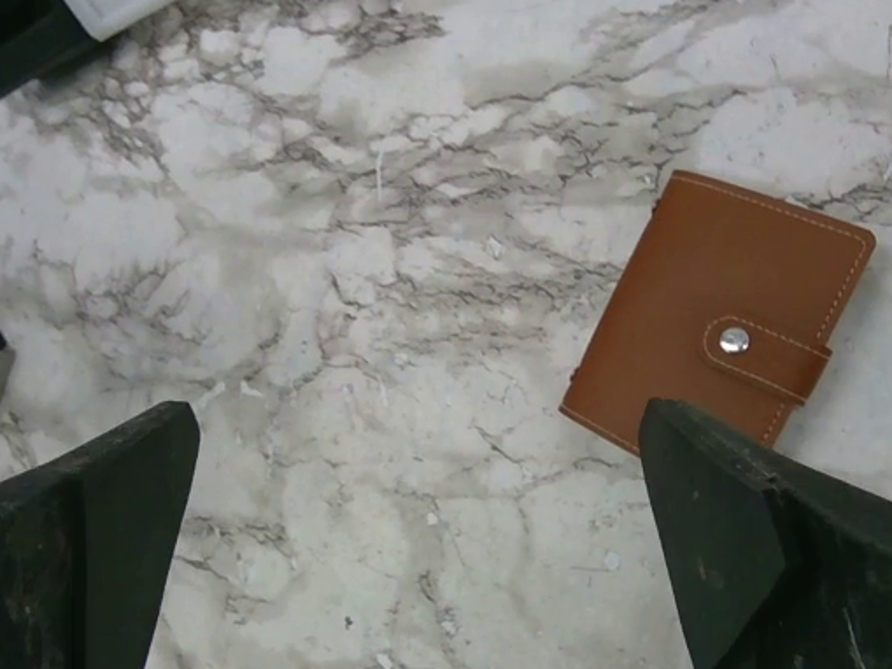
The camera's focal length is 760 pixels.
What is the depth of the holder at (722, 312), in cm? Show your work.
True size ≈ 7.9 cm
Edge pixels: (618, 279), (821, 375)
Size in the image = √((821 − 618)² + (375 − 279)²) = 225 px
Depth = focal length × true size / size in the image = 760 × 7.9 / 225 = 26.7 cm
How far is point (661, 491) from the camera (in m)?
0.142
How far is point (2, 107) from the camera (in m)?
0.583
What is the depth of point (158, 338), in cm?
44.7
